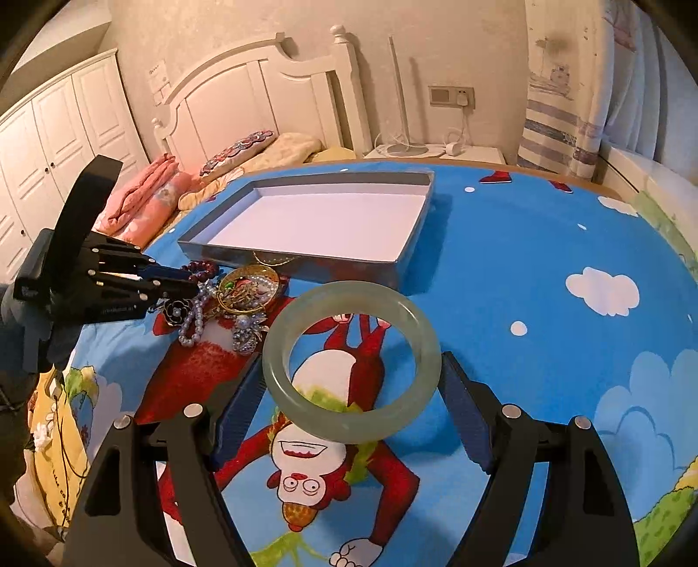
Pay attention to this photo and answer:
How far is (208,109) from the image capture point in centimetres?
110.5

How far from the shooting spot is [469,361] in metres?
0.152

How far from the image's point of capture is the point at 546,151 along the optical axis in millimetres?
504

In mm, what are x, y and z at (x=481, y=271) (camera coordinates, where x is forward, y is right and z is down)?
(203, 107, -14)

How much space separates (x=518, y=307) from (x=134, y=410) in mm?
329

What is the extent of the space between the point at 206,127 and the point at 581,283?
1.740 meters

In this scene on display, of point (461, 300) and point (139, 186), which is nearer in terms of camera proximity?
point (461, 300)

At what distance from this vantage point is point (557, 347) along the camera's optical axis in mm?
139

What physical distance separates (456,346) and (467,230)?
0.134m

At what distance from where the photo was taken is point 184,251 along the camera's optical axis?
11.99 inches

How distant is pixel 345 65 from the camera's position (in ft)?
2.491

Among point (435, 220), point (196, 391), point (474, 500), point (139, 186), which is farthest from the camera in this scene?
point (139, 186)

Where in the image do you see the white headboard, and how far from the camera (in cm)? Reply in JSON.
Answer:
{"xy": [262, 100], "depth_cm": 99.8}

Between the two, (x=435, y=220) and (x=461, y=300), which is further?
(x=435, y=220)

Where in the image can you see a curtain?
[563,109]

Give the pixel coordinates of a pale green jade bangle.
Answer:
(306, 419)

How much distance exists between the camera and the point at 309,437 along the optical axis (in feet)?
0.452

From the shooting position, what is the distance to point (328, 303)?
0.131m

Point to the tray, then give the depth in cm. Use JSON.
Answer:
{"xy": [406, 257], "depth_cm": 19.6}

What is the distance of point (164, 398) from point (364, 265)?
0.197m

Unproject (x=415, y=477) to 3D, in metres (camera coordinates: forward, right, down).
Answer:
(0.111, 0.033, 0.097)
